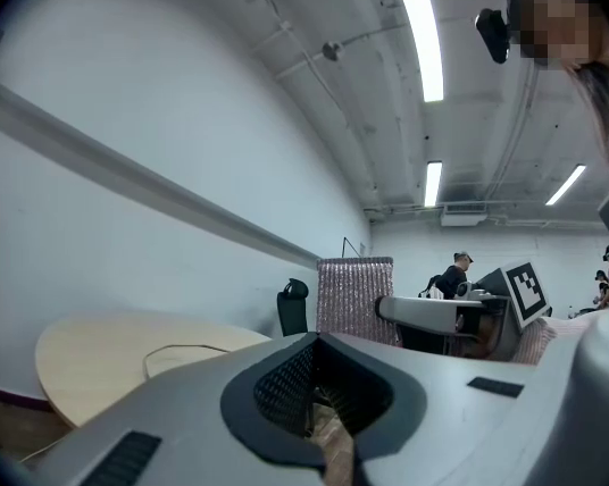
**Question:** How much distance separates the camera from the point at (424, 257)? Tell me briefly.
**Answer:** Roughly 11.0 feet.

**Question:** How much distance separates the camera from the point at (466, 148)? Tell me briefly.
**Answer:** Roughly 6.0 feet.

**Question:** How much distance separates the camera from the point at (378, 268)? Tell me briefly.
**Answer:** Roughly 0.6 feet.

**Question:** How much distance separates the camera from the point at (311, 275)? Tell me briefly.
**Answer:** Roughly 7.2 feet.

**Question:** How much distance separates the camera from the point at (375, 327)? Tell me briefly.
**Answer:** Roughly 0.5 feet.

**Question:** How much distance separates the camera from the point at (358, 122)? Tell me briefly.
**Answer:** Roughly 6.7 feet.

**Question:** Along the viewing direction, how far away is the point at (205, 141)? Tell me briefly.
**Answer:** Somewhere near 3.1 feet.

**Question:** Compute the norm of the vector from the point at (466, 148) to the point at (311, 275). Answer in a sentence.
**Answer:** It's about 10.3 feet.

